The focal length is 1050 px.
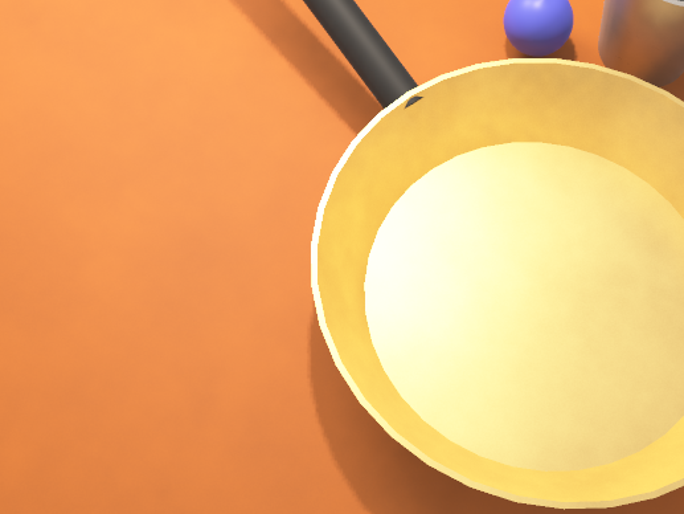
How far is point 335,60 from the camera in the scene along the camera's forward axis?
609 millimetres

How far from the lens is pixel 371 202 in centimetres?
54.9

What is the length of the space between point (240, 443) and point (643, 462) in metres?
0.194

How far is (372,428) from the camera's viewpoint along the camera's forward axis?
0.515m

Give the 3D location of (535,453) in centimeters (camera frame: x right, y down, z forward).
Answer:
(9.4, 9.6, 50.6)

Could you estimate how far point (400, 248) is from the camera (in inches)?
21.77

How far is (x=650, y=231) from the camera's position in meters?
0.559

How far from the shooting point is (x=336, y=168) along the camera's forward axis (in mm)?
526

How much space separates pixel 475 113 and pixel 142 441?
24.4 centimetres

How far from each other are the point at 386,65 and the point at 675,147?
0.526 ft

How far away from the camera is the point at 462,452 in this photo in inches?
19.58

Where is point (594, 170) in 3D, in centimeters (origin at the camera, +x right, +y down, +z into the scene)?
(14.0, -4.8, 57.5)

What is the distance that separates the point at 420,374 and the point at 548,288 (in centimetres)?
8.3

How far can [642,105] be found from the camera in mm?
555
